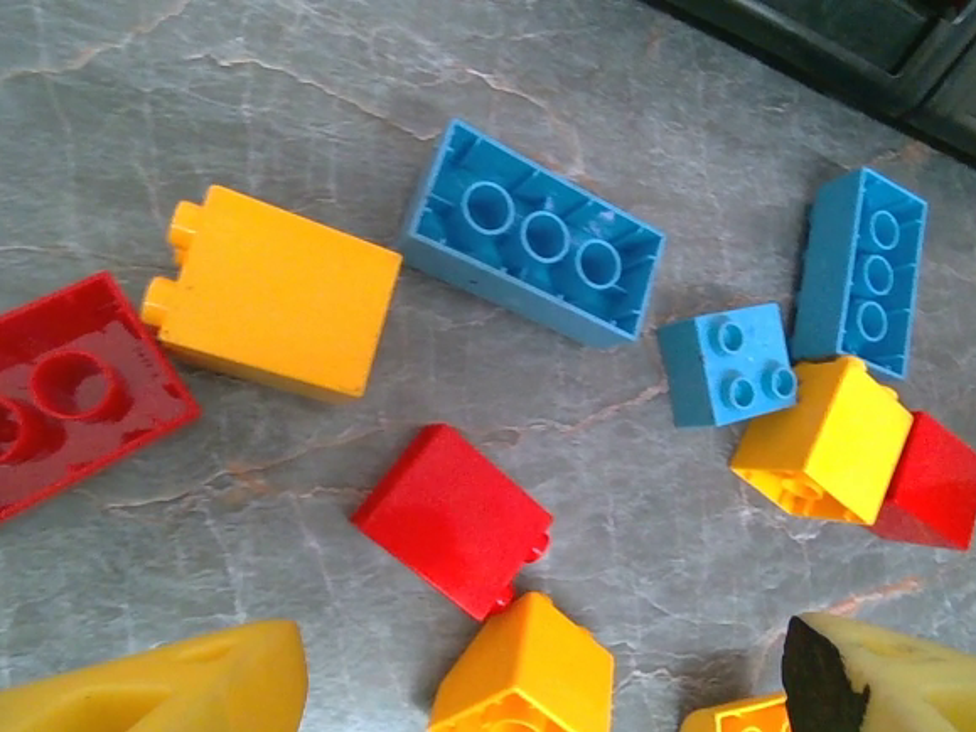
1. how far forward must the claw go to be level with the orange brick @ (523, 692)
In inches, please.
1.4 inches ahead.
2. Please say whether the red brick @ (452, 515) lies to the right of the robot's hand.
no
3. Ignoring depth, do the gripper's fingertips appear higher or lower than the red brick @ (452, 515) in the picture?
The gripper's fingertips are lower in the picture.
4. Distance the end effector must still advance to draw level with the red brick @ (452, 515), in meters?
Still 0.061 meters.
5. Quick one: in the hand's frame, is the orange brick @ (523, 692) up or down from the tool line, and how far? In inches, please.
Go 1.9 inches down.
